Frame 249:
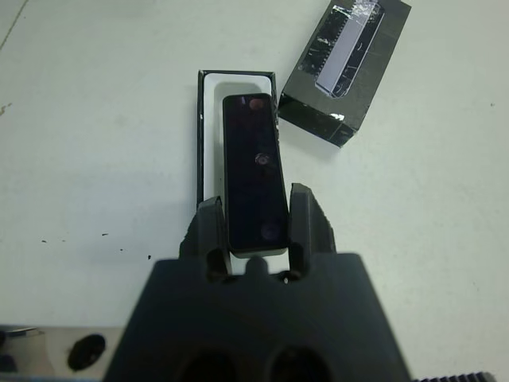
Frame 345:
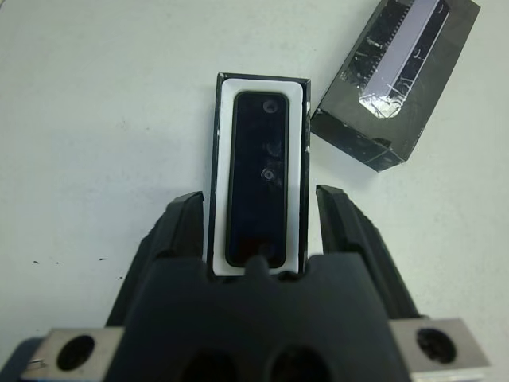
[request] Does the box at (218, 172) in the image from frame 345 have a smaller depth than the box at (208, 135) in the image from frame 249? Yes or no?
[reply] Yes.
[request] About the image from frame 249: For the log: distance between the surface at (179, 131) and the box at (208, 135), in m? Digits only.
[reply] 0.03
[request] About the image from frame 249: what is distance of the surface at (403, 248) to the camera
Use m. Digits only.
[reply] 0.16
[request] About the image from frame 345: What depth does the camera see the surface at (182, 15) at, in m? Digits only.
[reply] 0.15
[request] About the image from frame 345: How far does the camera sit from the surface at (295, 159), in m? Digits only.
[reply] 0.12
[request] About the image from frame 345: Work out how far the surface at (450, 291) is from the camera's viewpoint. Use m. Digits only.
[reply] 0.14
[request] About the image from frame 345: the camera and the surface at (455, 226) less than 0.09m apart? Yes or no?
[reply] No.
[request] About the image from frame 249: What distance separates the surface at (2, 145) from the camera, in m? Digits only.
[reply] 0.15
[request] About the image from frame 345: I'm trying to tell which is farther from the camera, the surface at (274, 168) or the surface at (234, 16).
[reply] surface at (234, 16)
